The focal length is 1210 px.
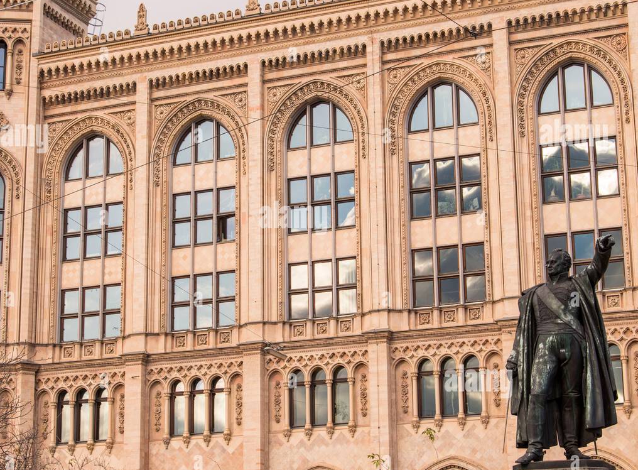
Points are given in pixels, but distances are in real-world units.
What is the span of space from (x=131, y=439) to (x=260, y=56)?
46.9ft

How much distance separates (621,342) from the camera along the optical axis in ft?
122

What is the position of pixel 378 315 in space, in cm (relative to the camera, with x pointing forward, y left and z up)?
(3978, -194, -262)

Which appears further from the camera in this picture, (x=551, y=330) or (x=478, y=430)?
(x=478, y=430)

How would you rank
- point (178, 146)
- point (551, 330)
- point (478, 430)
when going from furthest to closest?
point (178, 146) → point (478, 430) → point (551, 330)

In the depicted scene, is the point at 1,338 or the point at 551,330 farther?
the point at 1,338

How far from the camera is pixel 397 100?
4183cm

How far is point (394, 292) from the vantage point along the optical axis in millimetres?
40138

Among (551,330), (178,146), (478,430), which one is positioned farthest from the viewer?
(178,146)

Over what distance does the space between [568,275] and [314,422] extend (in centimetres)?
2445

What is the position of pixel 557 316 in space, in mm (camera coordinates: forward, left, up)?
(16123, -3162, -1085)

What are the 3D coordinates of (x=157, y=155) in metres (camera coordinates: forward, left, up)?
(44.70, 5.94, 2.93)

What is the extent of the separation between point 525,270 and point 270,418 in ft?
32.1

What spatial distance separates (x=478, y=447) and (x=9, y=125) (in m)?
21.6

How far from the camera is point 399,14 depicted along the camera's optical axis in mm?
42054

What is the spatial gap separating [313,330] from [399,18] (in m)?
11.1

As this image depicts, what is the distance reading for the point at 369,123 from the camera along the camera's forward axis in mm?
41743

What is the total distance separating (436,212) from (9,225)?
16.3m

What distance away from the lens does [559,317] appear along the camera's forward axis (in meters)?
16.1

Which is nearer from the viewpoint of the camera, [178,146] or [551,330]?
[551,330]

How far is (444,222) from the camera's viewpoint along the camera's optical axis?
4042 cm

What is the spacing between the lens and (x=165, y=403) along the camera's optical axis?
42.1 meters

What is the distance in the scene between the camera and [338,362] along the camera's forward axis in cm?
4017
